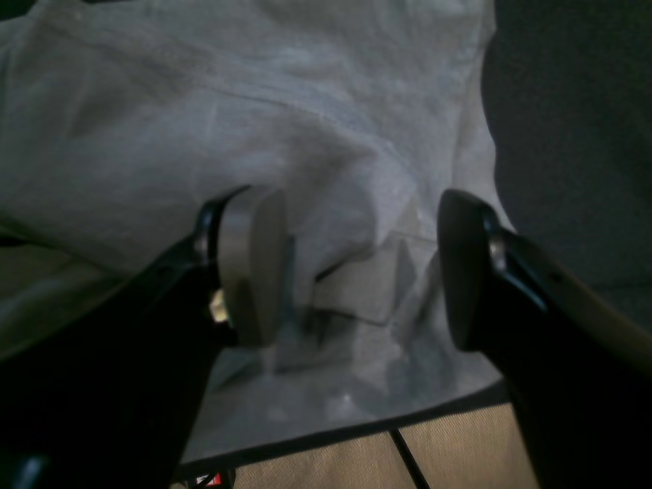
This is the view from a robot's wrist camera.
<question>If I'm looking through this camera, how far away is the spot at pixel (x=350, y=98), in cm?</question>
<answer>17.9</answer>
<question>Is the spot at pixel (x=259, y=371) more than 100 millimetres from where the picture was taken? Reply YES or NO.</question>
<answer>YES.</answer>
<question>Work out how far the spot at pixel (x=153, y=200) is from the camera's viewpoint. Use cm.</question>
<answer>15.3</answer>
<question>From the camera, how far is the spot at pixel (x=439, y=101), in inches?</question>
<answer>7.2</answer>
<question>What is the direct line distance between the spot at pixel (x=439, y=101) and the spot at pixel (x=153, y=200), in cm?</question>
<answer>14.0</answer>
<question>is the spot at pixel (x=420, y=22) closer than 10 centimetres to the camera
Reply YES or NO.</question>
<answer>NO.</answer>
